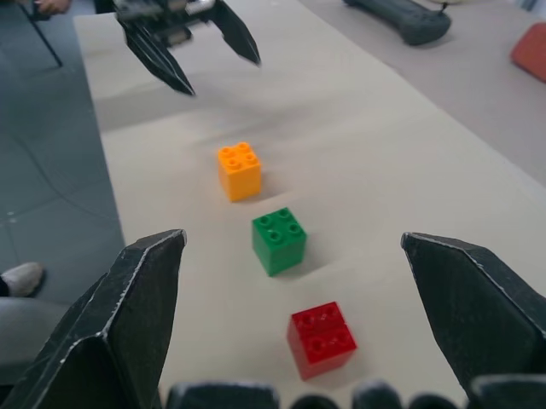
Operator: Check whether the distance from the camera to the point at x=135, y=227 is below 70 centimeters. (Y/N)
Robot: Y
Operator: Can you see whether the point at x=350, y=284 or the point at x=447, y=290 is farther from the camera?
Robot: Farther: the point at x=350, y=284
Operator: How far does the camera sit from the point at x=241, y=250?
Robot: The camera is 27.4 centimeters from the point at x=241, y=250.
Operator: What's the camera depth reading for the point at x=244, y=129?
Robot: I'd estimate 37.2 centimeters.
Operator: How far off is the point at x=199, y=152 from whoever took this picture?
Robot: Roughly 34.9 centimeters from the viewpoint.
